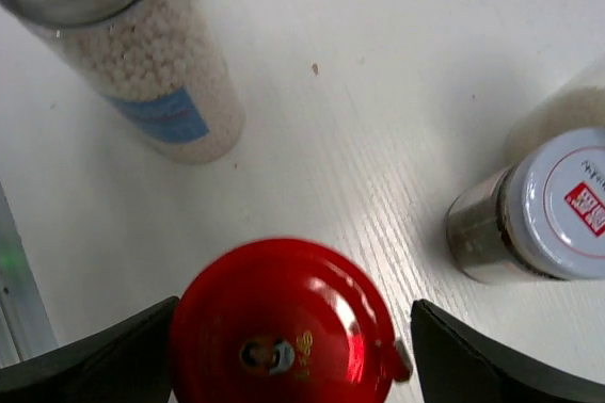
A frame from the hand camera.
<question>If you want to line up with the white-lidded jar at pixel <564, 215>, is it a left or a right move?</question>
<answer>right</answer>
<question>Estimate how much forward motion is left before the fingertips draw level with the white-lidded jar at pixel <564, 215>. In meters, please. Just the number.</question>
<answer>0.036</answer>
